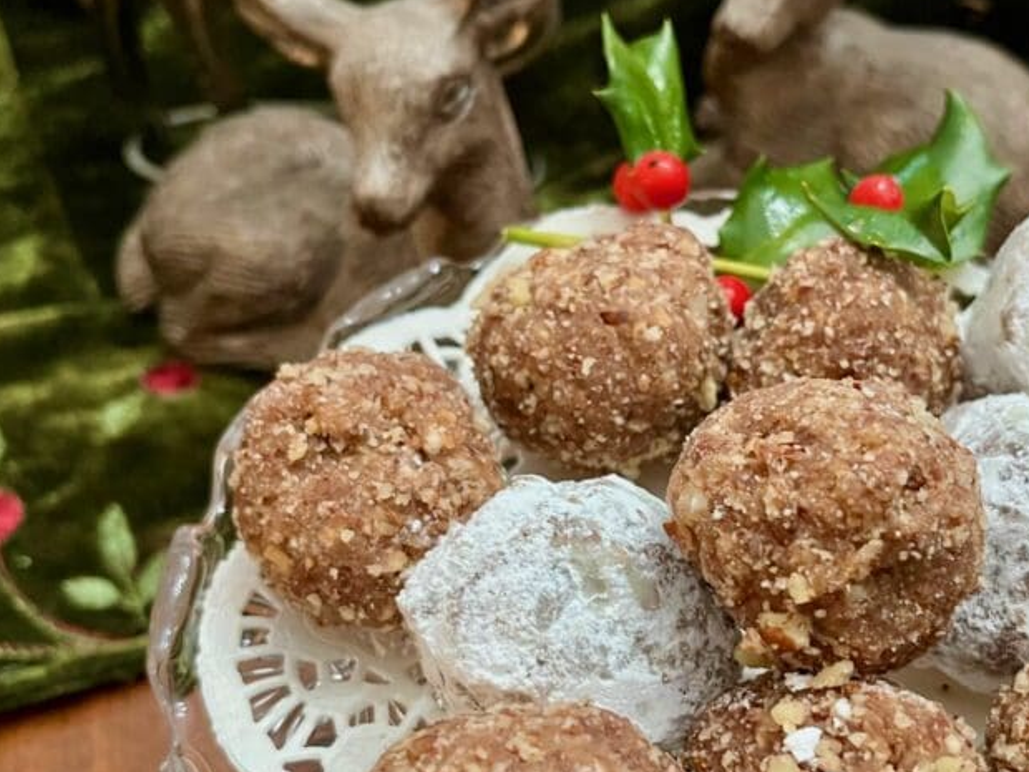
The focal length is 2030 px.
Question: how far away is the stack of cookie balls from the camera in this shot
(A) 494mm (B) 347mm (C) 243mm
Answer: (C)

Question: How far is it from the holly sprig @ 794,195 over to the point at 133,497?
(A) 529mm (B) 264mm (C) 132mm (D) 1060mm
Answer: (C)

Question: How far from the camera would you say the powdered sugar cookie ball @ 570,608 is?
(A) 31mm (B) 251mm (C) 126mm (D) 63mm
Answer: (B)

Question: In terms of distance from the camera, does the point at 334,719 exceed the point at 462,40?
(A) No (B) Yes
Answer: (A)

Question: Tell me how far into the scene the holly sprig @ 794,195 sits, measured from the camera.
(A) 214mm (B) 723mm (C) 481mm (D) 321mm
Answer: (D)

